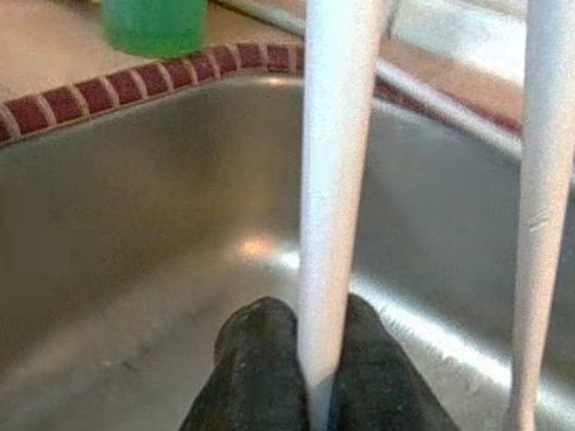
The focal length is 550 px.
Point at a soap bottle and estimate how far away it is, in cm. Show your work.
Position in the image: (152, 4)
Edge pixels: (103, 12), (204, 12)
Apparent span = 204 - 103 = 101 px
True span ≈ 5.6 cm
Distance = focal length · true span / apparent span = 550 · 5.6 / 101 = 30.5 cm
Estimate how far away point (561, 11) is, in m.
0.067
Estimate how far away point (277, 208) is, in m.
0.384
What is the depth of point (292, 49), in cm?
35.1
